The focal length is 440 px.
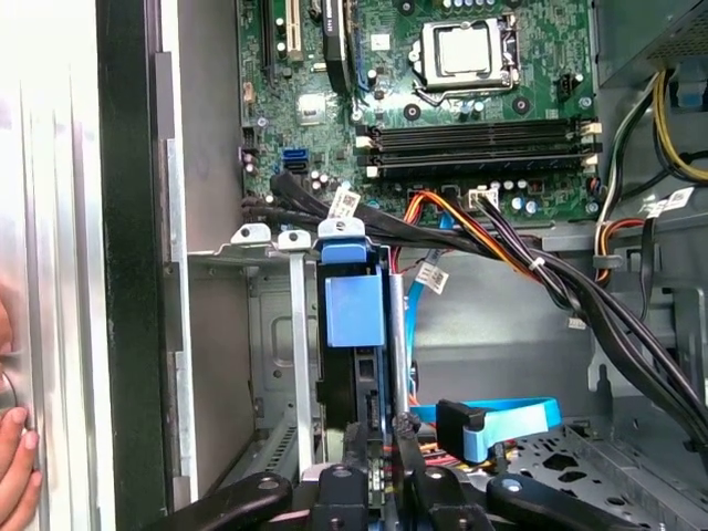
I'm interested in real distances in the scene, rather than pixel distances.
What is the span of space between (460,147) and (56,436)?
0.37 m

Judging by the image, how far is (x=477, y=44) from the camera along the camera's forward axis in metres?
0.30

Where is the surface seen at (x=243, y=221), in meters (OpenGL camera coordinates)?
(-0.076, 0.033, -0.301)

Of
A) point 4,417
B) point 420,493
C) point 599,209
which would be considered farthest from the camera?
point 4,417

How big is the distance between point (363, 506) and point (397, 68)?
0.29 meters

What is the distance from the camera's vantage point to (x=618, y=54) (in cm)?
28.2

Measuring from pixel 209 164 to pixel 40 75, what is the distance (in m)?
0.21

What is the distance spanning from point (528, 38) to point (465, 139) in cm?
8.6

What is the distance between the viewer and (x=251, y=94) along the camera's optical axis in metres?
0.31

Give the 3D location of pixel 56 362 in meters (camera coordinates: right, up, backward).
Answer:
(-0.228, -0.071, -0.333)

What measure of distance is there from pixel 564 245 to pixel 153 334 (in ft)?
0.88

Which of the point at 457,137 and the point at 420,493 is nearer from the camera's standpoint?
the point at 420,493

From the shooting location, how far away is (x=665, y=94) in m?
0.30

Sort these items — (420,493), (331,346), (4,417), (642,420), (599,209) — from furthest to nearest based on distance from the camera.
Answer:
(4,417), (599,209), (642,420), (331,346), (420,493)

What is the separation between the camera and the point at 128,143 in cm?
15.0

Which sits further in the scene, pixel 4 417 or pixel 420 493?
pixel 4 417

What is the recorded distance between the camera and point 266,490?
0.10m

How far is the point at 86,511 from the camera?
0.33 metres

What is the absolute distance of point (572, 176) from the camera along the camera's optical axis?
0.979 feet

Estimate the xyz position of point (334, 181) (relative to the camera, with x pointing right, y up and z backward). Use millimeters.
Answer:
(-14, 61, -303)

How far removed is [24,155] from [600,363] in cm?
43.1

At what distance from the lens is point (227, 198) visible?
0.27m

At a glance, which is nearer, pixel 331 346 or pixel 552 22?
pixel 331 346
